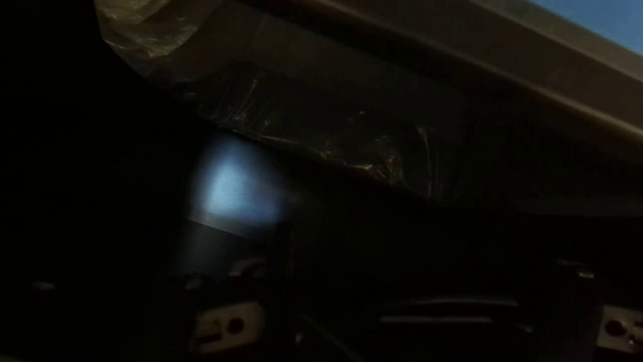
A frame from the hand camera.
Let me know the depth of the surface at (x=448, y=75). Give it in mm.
117 mm.
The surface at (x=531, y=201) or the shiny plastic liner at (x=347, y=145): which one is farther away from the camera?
The more distant is the shiny plastic liner at (x=347, y=145).
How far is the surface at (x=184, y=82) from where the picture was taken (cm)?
It's 34.5 cm away.
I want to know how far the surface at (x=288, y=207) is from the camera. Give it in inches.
I'd estimate 24.7 in.
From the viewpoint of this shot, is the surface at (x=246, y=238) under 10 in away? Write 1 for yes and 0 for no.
0
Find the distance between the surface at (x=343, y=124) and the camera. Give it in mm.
Close to 507 mm.
